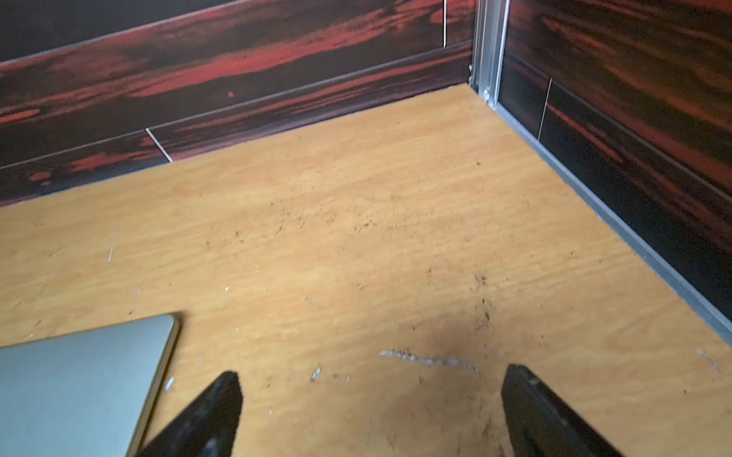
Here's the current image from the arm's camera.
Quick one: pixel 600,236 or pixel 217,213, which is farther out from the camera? pixel 217,213
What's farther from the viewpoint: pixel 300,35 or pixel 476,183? pixel 300,35
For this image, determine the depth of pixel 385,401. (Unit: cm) 19.6 cm
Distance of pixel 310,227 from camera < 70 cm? yes
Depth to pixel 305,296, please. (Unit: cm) 25.7 cm
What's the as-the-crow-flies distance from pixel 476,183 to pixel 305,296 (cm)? 20.3 cm
